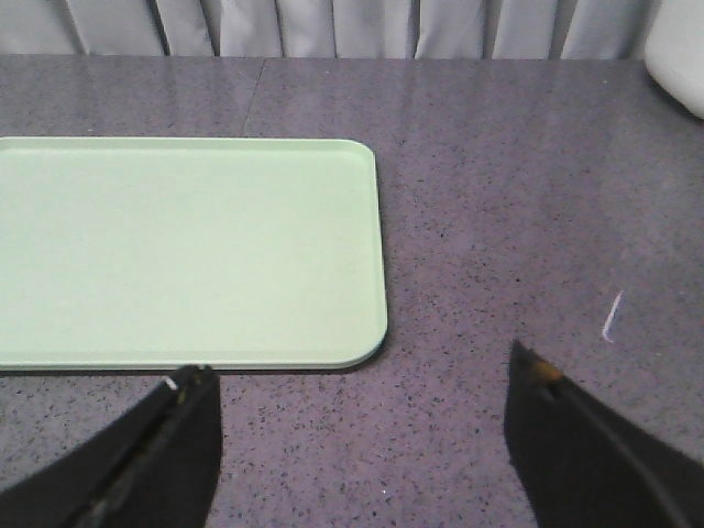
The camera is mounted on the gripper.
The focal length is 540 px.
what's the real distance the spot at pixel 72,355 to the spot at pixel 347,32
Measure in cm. About 51.2cm.
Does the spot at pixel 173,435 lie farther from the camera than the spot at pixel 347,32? No.
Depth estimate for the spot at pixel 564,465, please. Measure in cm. It's about 8.8cm away.
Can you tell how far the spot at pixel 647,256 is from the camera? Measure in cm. Somewhere near 41.0cm.
